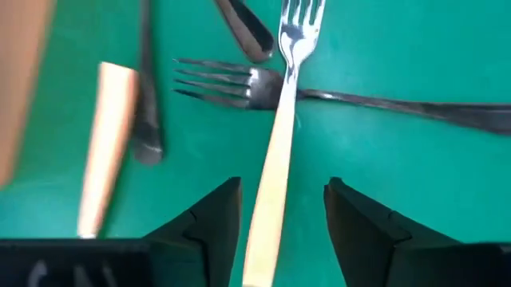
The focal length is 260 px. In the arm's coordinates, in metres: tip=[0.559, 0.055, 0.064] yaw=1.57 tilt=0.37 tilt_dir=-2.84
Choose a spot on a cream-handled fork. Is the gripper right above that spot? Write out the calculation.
Cream-handled fork: pixel (275, 136)
Going straight down, the gripper lands at: (284, 176)
Offset right in the image ≈ -0.005 m
Offset up in the image ≈ 0.023 m
Image right, in the arm's axes = (cos(yaw), sin(yaw)) = (cos(1.57), sin(1.57)) = (0.001, 1.000)
Image up, in the arm's axes = (-sin(yaw), cos(yaw)) = (-1.000, 0.001)
Move = offset right · image right + offset up · image up = -0.005 · (0.001, 1.000) + 0.023 · (-1.000, 0.001) = (-0.023, -0.005) m
Target = tip + move = (0.559, 0.055) + (-0.023, -0.005) = (0.536, 0.050) m
Distance to move = √((-0.023)² + (-0.005)²) = 0.024 m
Lined up (within 0.02 m)? 0.024 ≥ 0.02, so no
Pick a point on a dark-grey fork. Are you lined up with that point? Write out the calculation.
Dark-grey fork: pixel (335, 95)
Going straight down, the gripper lands at: (284, 176)
Offset right in the image ≈ 0.030 m
Offset up in the image ≈ 0.048 m
Image right, in the arm's axes = (cos(yaw), sin(yaw)) = (cos(1.57), sin(1.57)) = (0.001, 1.000)
Image up, in the arm's axes = (-sin(yaw), cos(yaw)) = (-1.000, 0.001)
Move = offset right · image right + offset up · image up = 0.030 · (0.001, 1.000) + 0.048 · (-1.000, 0.001) = (-0.048, 0.030) m
Target = tip + move = (0.559, 0.055) + (-0.048, 0.030) = (0.511, 0.085) m
Distance to move = √((-0.048)² + 0.030²) = 0.057 m
Lined up (within 0.02 m)? 0.057 ≥ 0.02, so no
